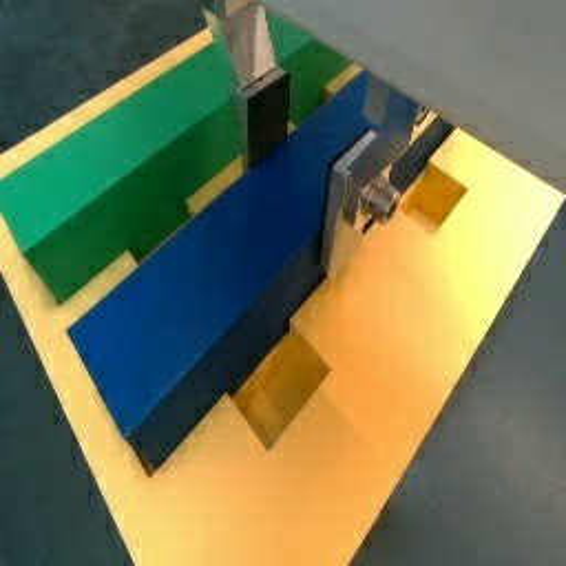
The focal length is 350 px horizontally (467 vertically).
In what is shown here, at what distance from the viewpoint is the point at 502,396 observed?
0.584ft

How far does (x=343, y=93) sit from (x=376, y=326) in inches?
3.24

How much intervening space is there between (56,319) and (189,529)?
88 mm

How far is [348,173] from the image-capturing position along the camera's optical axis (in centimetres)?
10.2

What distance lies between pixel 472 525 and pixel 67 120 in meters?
0.268

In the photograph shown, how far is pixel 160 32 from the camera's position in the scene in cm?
31.3

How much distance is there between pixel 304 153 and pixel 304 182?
1.3 cm

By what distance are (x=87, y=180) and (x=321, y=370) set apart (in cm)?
11.3

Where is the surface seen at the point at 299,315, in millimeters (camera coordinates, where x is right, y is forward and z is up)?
(10, 143, -9)

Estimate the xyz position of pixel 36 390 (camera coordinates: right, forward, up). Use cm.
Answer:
(-13.1, 18.7, -4.3)

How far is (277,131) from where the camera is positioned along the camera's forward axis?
0.460ft

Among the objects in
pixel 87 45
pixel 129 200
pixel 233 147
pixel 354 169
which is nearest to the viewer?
pixel 354 169

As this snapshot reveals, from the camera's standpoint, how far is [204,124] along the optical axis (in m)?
0.160

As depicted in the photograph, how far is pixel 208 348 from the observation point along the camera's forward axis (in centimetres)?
10.4

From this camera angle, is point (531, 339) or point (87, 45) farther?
point (87, 45)

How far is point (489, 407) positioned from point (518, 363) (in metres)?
0.029

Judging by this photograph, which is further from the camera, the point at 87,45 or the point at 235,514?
the point at 87,45

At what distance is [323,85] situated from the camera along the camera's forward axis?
0.209 meters

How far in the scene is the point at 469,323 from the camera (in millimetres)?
138

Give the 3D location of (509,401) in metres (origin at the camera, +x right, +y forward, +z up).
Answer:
(0.120, 0.177, -0.045)

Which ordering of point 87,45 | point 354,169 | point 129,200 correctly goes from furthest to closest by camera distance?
point 87,45, point 129,200, point 354,169

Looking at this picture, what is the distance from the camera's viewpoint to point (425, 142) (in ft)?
0.543

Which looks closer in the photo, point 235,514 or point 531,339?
point 235,514
